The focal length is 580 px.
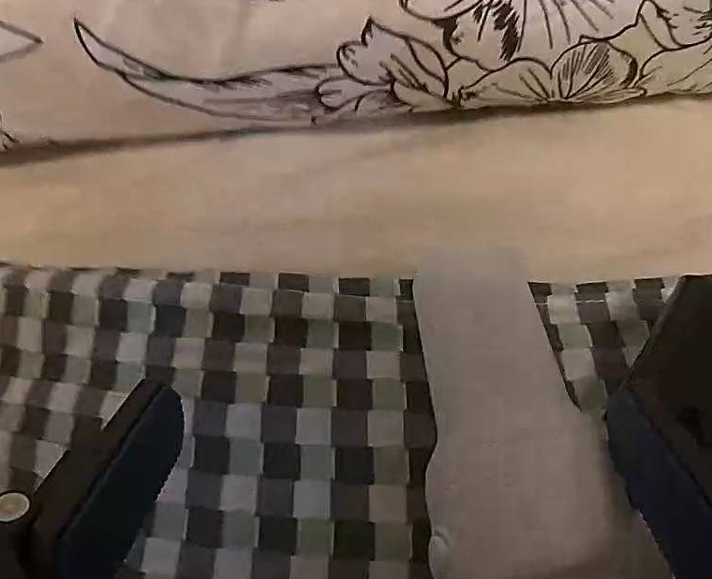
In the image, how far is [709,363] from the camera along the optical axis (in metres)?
0.113

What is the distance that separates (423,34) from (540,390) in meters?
0.129

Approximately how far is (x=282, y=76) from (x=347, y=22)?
0.098ft

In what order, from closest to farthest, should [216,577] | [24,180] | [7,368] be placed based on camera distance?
[216,577], [7,368], [24,180]

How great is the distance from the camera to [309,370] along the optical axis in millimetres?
160

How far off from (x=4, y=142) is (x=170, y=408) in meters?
0.172

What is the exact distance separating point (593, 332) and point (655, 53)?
124 millimetres

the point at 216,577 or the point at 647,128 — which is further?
the point at 647,128

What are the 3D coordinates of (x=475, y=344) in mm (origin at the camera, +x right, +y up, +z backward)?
(27, -13, -131)

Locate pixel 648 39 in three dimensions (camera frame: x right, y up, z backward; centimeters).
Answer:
(11.4, 9.6, -19.0)

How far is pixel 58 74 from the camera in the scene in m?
0.188

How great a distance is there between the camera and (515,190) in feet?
0.667

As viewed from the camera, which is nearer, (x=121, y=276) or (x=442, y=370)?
(x=442, y=370)

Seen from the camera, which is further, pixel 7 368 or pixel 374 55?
pixel 374 55

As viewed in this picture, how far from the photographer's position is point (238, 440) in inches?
5.85

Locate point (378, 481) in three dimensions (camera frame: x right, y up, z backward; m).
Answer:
(0.005, -0.048, -0.141)

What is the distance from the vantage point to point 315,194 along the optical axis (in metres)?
0.205

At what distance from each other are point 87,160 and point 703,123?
27.6 cm

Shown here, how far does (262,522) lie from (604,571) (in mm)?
81

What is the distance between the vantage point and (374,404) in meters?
0.153

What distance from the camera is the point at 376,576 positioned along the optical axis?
0.126 m

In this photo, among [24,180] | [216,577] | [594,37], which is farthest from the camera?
[24,180]

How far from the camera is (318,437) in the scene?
148 mm
